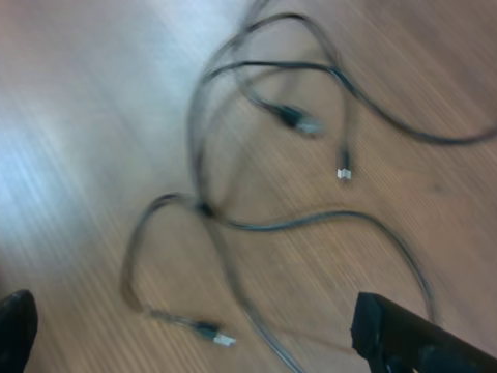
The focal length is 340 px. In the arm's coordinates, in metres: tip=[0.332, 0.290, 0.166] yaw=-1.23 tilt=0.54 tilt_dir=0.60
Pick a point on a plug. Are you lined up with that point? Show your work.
Plug: at (293, 117)
Spot straight below the gripper: (234, 248)
Gap right in the image ≈ 0.048 m
Gap up in the image ≈ 0.105 m
Image right, in the arm's axes = (cos(yaw), sin(yaw)) = (cos(-1.23), sin(-1.23)) = (0.334, -0.942)
Image up, in the arm's axes = (-sin(yaw), cos(yaw)) = (0.942, 0.334)
Move = gap right * image right + gap up * image up = 0.048 * (0.334, -0.942) + 0.105 * (0.942, 0.334) = (0.115, -0.010) m
Goal = tip + move = (0.332, 0.290) + (0.115, -0.010) = (0.447, 0.280) m
Length of the move = sqrt(0.115^2 + (-0.010)^2) = 0.115 m
Lined up (within 0.02 m)? 0.115 >= 0.02, so no
